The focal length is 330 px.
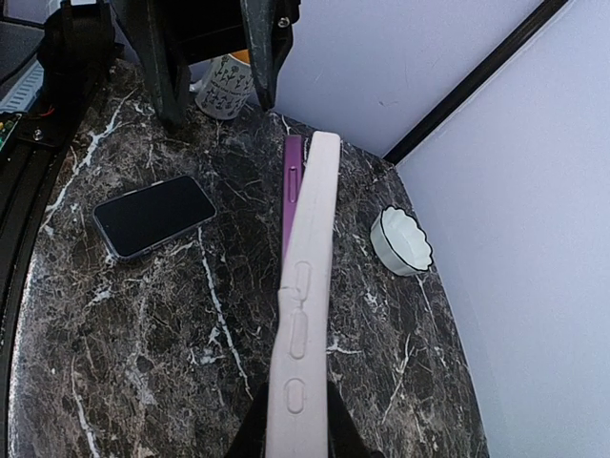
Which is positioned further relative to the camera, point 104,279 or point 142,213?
point 142,213

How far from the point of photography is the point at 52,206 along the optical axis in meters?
0.289

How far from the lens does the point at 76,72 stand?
0.320 meters

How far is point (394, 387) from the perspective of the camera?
41.8 cm

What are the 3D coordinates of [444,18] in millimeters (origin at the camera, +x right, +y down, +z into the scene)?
(316, -449, 545)

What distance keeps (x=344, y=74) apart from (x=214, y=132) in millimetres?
327

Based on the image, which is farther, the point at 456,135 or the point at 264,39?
the point at 456,135

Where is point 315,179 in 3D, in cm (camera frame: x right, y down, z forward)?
(0.6, -1.6, 10.6)

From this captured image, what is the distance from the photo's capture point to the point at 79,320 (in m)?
0.252

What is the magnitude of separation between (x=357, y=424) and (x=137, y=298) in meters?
0.299

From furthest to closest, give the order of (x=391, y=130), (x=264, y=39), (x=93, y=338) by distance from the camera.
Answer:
1. (x=391, y=130)
2. (x=93, y=338)
3. (x=264, y=39)

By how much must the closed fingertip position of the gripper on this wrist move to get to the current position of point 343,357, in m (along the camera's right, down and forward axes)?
(0.062, 0.114, 0.309)

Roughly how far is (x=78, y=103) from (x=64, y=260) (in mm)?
237

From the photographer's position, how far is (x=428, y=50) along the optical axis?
0.612m

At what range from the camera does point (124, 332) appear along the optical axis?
0.896 ft

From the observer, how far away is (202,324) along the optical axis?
325 millimetres

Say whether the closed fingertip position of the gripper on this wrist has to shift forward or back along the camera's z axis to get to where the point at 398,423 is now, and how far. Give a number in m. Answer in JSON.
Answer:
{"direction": "back", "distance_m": 0.022}

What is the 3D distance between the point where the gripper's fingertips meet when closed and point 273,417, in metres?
0.043

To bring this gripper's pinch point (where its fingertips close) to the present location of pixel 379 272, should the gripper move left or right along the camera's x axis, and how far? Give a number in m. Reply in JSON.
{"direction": "right", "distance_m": 0.142}

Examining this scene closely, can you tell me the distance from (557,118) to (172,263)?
2.438 feet

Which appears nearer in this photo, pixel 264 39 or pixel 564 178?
pixel 264 39

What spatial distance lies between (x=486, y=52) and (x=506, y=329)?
2.082ft

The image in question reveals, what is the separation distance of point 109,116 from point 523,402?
0.851m

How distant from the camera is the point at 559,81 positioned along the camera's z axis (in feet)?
1.605

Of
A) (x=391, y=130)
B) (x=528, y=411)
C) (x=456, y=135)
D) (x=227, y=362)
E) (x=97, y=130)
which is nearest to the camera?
(x=227, y=362)

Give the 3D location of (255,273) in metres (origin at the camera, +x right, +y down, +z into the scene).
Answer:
(-0.050, 0.054, 0.401)

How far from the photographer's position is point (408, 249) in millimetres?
605
